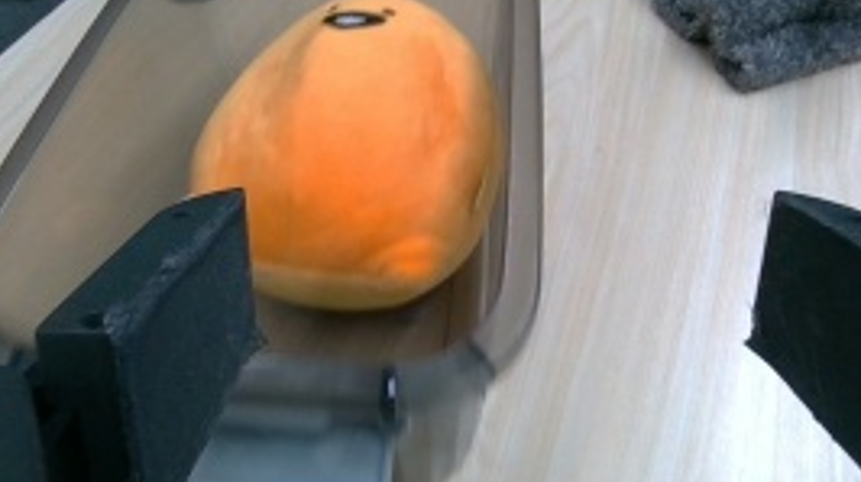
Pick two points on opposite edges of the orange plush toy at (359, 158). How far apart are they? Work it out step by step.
Real span ≈ 11.7 cm
Edges: (278, 37), (440, 279)
Span in pixels = √((440 - 278)² + (279 - 37)²) = 291 px
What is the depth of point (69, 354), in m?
0.063
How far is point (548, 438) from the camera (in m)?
0.282
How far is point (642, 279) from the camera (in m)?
0.328
